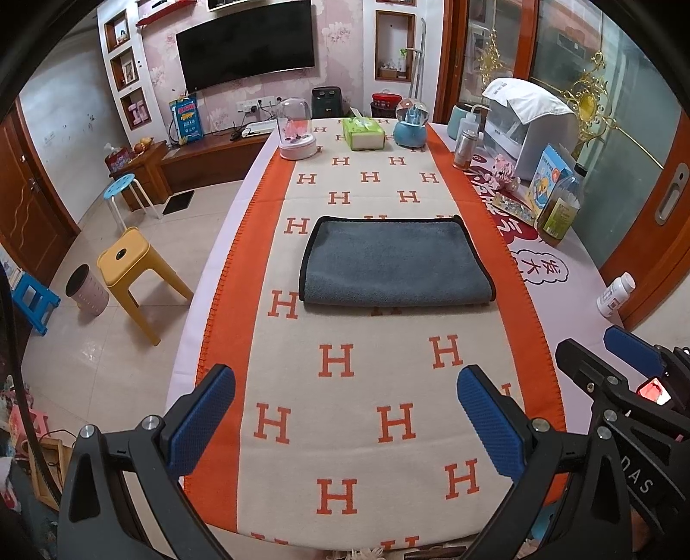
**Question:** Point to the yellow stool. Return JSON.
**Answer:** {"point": [132, 272]}

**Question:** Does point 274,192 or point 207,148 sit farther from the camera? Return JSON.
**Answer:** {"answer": "point 207,148"}

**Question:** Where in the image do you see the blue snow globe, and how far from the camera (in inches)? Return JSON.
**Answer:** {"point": [412, 125], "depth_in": 24.8}

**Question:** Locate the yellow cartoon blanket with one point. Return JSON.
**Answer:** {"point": null}

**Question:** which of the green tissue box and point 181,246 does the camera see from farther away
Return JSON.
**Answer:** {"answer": "point 181,246"}

